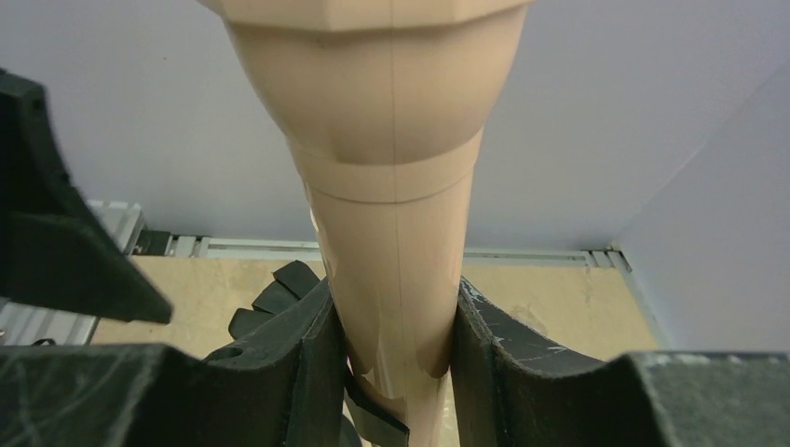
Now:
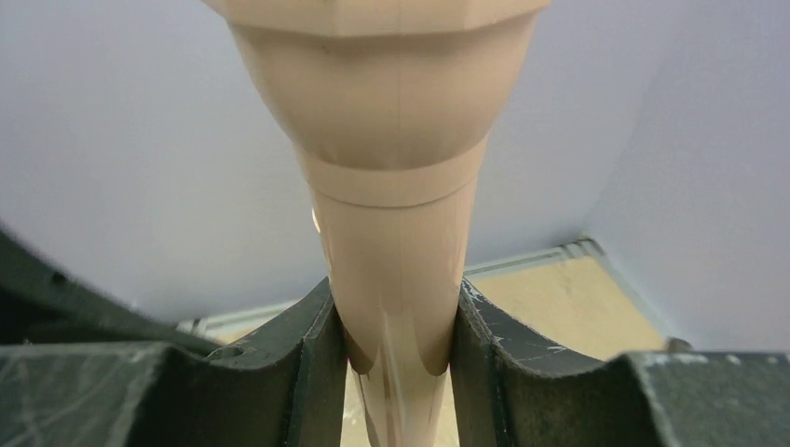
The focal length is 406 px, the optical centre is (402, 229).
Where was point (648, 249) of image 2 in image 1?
[683, 277]
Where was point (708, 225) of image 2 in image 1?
[763, 270]
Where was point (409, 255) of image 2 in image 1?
moved
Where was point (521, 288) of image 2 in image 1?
[540, 285]
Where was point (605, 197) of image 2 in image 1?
[648, 213]
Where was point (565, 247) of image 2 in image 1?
[592, 253]
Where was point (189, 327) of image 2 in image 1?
[190, 243]
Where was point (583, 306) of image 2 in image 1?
[600, 319]
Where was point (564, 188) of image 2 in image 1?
[611, 193]
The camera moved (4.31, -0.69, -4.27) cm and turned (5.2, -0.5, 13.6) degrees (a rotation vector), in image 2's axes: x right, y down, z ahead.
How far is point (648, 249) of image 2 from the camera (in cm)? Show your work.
In image 1: (683, 277)
Lens distortion: small
With the camera's turn undone = (683, 277) rotated by (-5.2, 0.5, -13.6) degrees = (698, 246)
Parallax in x = 698 − 648 = 50 px
Pixels from centre = 698 − 402 = 296 px
Depth = (focal length × move right − pixels from centre × move ahead) ÷ parallax = (406 × 4.31 − 296 × (-4.27)) ÷ 50 = (1749.86 − (-1263.92)) ÷ 50 = 3013.78 ÷ 50 = 60.3 cm
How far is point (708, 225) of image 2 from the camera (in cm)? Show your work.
In image 1: (763, 270)
Lens distortion: small
With the camera's turn undone = (763, 270) rotated by (-5.2, 0.5, -13.6) degrees = (775, 220)
Parallax in x = 775 − 708 = 67 px
Pixels from centre = 775 − 402 = 373 px
Depth = (focal length × move right − pixels from centre × move ahead) ÷ parallax = (406 × 4.31 − 373 × (-4.27)) ÷ 67 = (1749.86 − (-1592.71)) ÷ 67 = 3342.57 ÷ 67 = 49.9 cm
